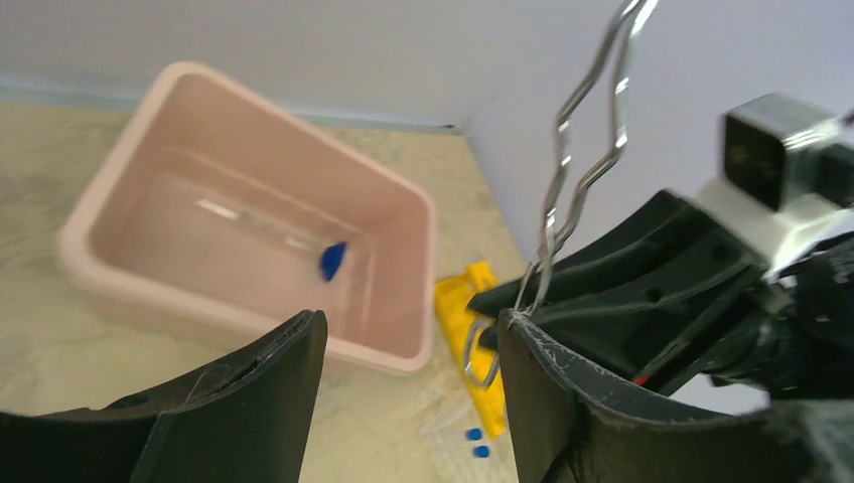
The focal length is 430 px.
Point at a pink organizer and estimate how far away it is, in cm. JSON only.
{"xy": [187, 272], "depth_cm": 42.8}
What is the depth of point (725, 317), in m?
0.197
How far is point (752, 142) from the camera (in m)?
0.192
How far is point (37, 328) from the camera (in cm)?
34.1
